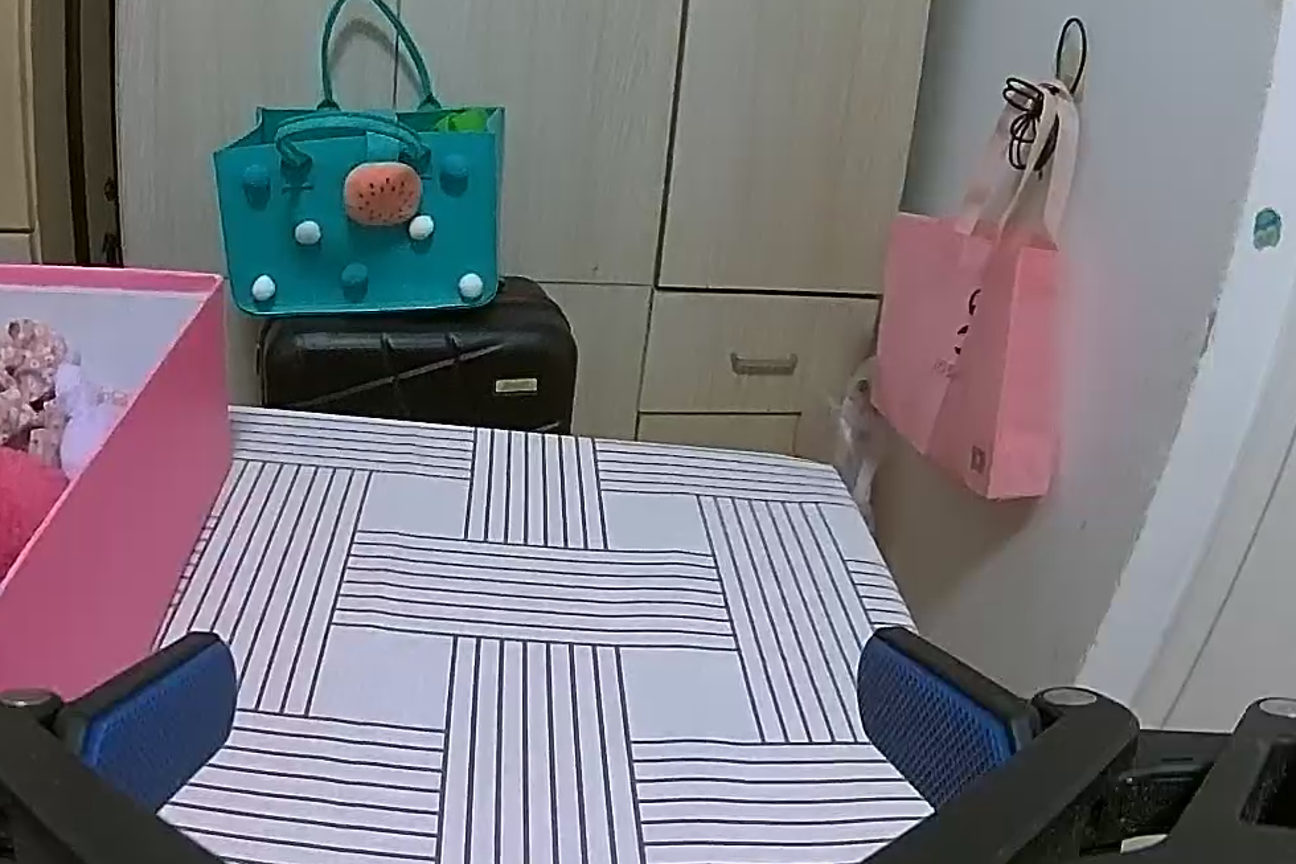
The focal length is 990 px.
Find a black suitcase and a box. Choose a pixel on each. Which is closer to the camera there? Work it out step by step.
Black suitcase: pixel (418, 363), depth: about 103.0 cm
Box: pixel (81, 574), depth: about 29.5 cm
Comparison: 29.5 < 103.0
Closer: box
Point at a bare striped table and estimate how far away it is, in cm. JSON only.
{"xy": [533, 585], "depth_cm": 44.7}
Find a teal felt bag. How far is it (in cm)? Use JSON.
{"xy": [353, 208], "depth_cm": 95.0}
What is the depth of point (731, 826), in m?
0.325
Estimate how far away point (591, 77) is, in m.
1.137
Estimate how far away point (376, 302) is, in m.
1.036
